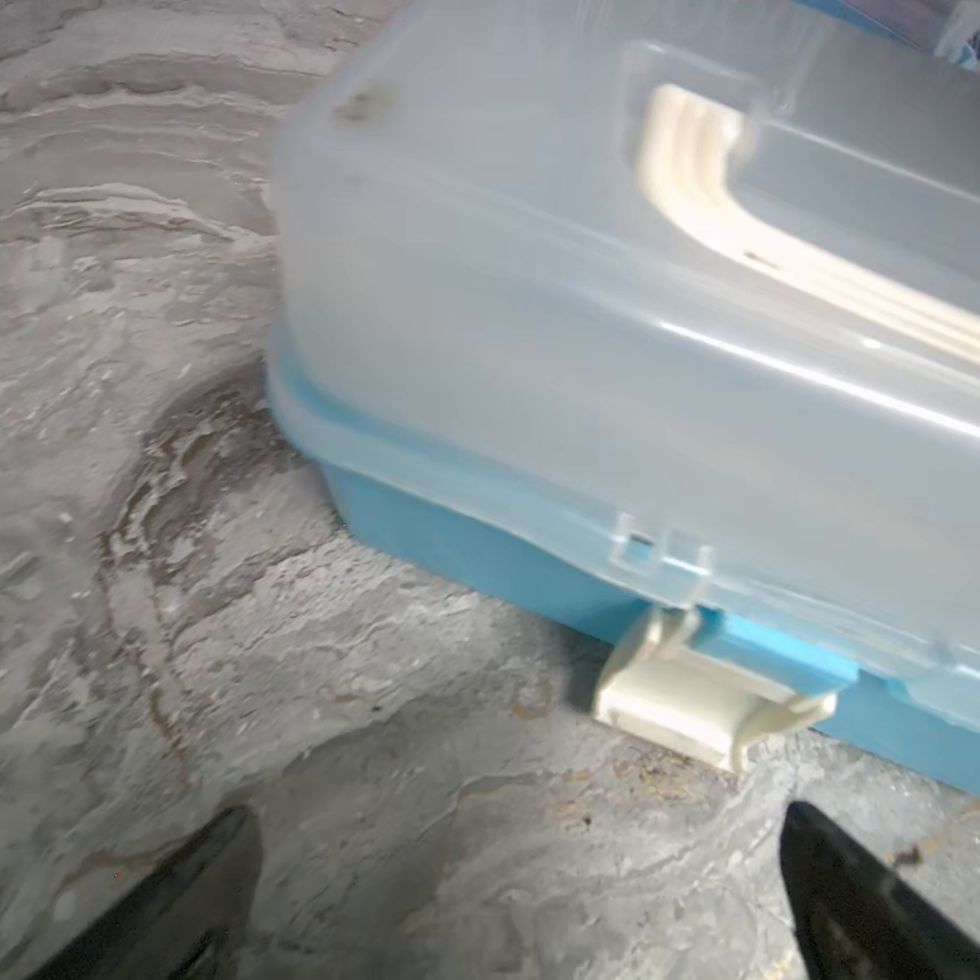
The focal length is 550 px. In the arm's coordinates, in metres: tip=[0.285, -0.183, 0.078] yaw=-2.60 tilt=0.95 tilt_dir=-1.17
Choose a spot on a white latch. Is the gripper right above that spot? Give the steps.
White latch: at (675, 696)
Spot straight below the gripper: (479, 770)
Offset right in the image ≈ 0.052 m
Offset up in the image ≈ 0.017 m
Image right, in the arm's axes = (cos(yaw), sin(yaw)) = (cos(-2.60), sin(-2.60)) = (-0.857, -0.516)
Image up, in the arm's axes = (-sin(yaw), cos(yaw)) = (0.516, -0.857)
Move = offset right × image right + offset up × image up = 0.052 × (-0.857, -0.516) + 0.017 × (0.516, -0.857) = (-0.036, -0.041) m
New position = tip + move = (0.285, -0.183) + (-0.036, -0.041) = (0.249, -0.224) m
Distance to move = √((-0.036)² + (-0.041)²) = 0.055 m
Lined up (within 0.02 m)? 0.055 ≥ 0.02, so no
